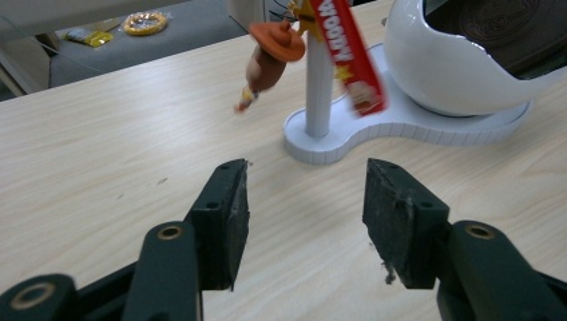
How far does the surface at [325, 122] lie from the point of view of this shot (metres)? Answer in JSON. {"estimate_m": 0.230}
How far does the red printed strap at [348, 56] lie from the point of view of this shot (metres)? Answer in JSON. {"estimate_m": 0.163}
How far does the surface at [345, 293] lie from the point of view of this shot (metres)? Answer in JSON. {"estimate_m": 0.170}
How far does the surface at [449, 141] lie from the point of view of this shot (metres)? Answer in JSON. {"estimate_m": 0.244}
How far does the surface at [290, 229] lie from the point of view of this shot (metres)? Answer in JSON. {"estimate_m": 0.199}
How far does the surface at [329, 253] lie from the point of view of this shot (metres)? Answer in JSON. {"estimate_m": 0.186}
